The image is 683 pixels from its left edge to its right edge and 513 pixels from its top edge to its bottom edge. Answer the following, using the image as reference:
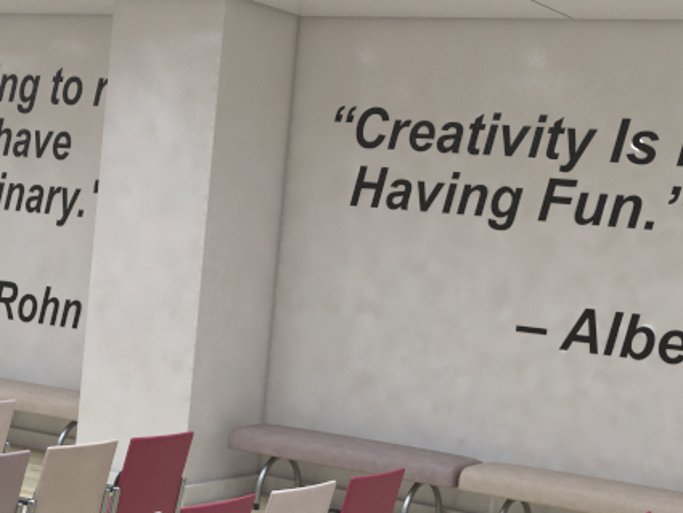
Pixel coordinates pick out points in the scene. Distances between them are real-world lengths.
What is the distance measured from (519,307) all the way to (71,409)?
3.57 metres

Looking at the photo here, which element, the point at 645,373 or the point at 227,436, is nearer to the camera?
the point at 645,373

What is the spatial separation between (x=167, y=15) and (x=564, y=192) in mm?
3067

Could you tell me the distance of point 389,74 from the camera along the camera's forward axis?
1018 centimetres

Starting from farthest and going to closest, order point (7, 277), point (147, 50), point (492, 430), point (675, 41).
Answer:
point (7, 277)
point (147, 50)
point (492, 430)
point (675, 41)

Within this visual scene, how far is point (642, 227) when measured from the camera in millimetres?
9066

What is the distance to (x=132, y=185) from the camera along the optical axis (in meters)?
10.3

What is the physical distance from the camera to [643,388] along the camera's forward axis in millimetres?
9021

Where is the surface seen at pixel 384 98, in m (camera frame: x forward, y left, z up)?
(10.19, -0.31, 1.12)

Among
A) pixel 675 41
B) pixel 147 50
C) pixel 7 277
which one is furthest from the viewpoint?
pixel 7 277

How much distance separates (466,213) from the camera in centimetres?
979

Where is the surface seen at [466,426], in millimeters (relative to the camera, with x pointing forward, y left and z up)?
(9729, -858, -1167)

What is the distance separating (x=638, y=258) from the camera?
907 cm

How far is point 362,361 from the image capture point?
402 inches

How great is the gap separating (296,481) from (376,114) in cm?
269

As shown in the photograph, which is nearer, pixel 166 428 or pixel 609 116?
pixel 609 116

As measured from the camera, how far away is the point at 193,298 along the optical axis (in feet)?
32.8

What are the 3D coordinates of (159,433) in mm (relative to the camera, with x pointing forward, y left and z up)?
(10108, 1243, -1226)

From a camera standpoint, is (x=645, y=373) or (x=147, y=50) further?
(x=147, y=50)

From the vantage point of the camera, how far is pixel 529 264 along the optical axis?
31.2 ft

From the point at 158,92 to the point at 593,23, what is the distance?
309 centimetres

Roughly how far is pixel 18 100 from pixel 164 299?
9.67 feet

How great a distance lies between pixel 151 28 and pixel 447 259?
2.65 m
